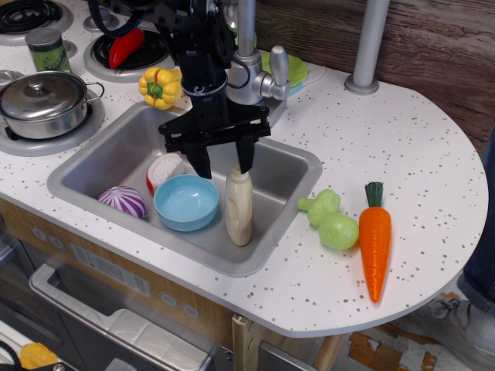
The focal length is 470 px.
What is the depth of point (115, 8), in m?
0.304
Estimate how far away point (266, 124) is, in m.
0.440
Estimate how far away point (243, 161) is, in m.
0.458
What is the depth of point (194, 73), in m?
0.378
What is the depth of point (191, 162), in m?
0.448
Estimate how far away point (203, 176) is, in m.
0.467
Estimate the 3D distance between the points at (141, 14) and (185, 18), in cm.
3.0
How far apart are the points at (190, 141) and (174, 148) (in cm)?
1.9
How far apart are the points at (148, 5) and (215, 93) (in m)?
0.120
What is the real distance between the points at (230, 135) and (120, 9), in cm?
16.5
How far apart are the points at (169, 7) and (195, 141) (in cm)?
16.0
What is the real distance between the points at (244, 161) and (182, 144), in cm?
6.2
